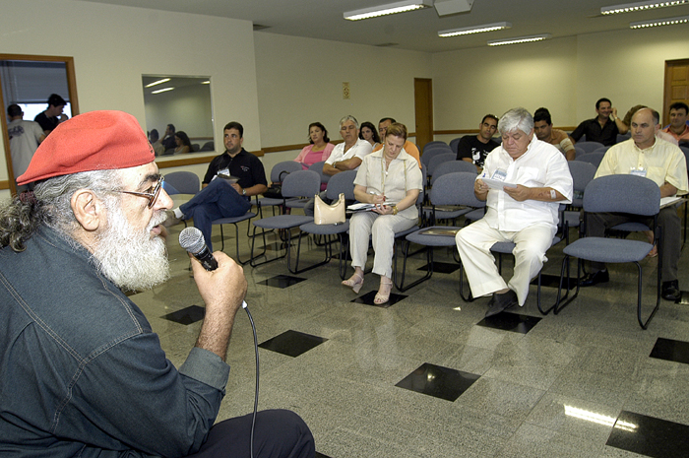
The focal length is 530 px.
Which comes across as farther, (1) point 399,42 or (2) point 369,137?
(1) point 399,42

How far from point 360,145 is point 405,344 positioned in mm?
3485

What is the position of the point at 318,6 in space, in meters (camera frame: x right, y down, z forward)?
(-0.38, -3.21, 7.71)

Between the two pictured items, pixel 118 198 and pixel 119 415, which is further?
pixel 118 198

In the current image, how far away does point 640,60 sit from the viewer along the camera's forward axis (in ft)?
37.8

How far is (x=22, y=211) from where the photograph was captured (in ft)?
3.55

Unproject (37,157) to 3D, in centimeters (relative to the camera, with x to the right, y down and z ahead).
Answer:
(-63, -15, 110)

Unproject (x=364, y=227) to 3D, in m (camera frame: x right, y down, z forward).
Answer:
(0.16, -0.02, 4.31)

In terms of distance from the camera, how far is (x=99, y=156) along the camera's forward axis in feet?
3.64

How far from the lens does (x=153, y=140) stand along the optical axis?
759 centimetres

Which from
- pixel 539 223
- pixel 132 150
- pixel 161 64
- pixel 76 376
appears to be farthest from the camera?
pixel 161 64

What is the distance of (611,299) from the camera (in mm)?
3822

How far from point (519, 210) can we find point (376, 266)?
1128 millimetres

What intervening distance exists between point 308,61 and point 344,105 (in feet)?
4.48

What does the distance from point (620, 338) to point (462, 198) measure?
1832mm

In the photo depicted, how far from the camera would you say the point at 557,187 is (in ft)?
12.0

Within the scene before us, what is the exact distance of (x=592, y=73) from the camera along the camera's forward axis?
12.2 metres

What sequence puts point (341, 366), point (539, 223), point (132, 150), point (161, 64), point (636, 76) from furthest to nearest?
point (636, 76), point (161, 64), point (539, 223), point (341, 366), point (132, 150)

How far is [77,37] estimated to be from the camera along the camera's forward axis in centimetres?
653

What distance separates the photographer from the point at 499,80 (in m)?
13.6

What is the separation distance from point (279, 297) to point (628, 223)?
9.04 feet

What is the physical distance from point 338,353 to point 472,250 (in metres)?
1.26

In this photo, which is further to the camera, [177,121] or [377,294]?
[177,121]
